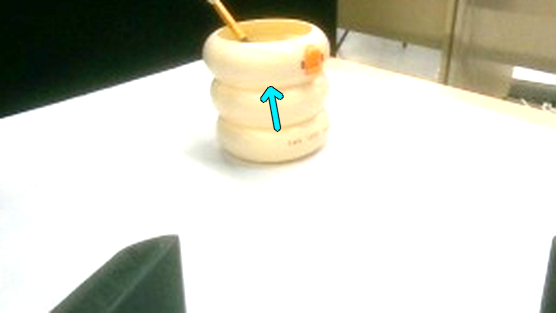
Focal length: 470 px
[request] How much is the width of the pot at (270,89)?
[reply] 0.095 meters
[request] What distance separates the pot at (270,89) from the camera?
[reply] 0.362 meters
